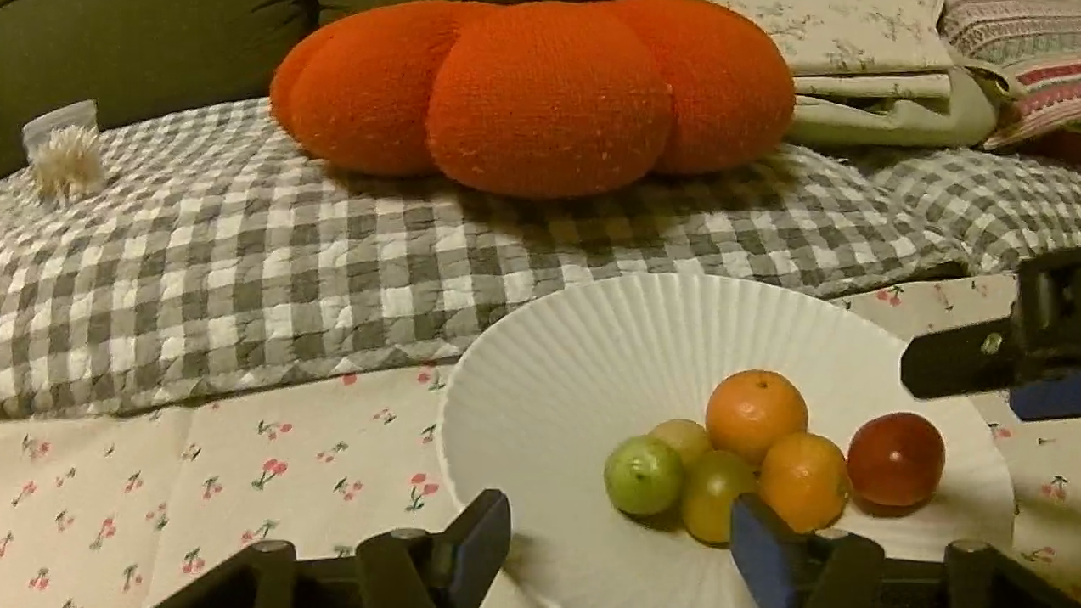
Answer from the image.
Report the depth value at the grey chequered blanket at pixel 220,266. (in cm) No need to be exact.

~27 cm

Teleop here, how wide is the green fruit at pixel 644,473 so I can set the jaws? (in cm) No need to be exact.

~3 cm

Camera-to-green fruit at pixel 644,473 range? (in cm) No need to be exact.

~20 cm

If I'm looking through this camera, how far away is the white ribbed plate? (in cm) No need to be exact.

~26 cm

